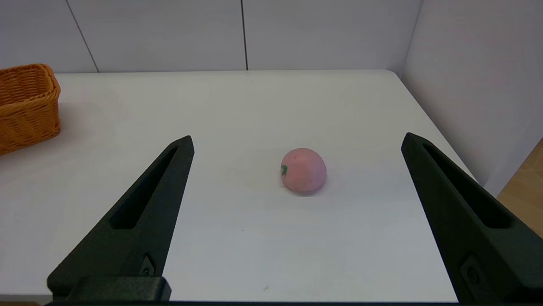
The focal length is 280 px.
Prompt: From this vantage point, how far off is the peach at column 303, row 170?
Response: Around 15.4 in

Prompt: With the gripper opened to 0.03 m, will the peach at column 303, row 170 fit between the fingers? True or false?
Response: False

